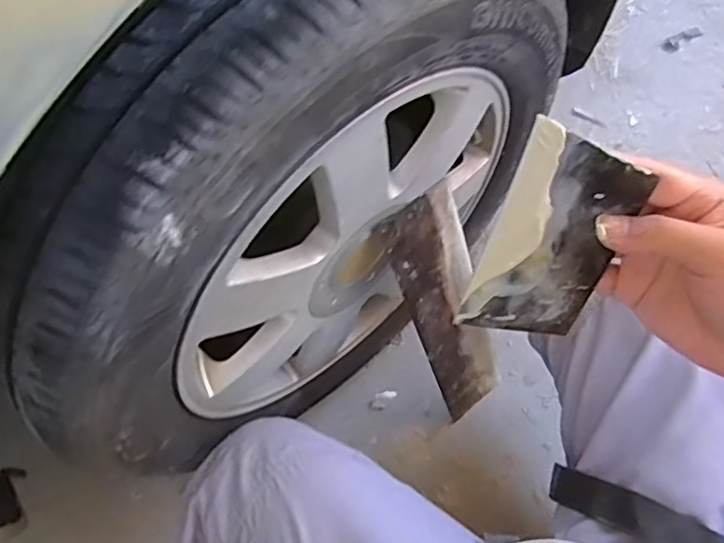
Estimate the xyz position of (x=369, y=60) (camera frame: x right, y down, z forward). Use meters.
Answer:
(0.005, -0.123, 0.353)

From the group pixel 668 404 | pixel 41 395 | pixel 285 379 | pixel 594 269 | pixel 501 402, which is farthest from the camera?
pixel 501 402

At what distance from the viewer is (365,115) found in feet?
1.320

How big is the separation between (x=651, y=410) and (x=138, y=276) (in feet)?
1.340

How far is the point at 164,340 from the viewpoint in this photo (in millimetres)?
410

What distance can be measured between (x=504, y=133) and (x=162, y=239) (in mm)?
402

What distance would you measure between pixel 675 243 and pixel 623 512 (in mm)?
267

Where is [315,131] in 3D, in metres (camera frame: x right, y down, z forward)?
(-0.027, -0.083, 0.360)

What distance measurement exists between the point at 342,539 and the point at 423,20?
0.387 meters

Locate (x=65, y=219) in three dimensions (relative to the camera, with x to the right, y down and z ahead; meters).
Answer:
(-0.160, -0.028, 0.334)

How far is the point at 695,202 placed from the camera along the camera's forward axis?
303mm

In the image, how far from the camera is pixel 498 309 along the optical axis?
1.169 feet

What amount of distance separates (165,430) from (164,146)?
279 millimetres

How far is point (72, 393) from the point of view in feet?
1.255

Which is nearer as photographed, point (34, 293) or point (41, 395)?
point (34, 293)

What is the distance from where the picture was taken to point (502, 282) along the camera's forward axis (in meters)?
0.342

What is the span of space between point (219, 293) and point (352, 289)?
200 millimetres

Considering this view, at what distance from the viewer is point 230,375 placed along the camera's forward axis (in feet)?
1.820

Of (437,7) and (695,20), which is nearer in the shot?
(437,7)

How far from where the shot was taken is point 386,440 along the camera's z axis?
806mm

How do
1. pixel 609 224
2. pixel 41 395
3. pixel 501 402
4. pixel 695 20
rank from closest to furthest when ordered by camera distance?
1. pixel 609 224
2. pixel 41 395
3. pixel 501 402
4. pixel 695 20

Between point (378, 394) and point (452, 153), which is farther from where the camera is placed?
point (378, 394)

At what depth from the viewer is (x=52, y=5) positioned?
174 mm
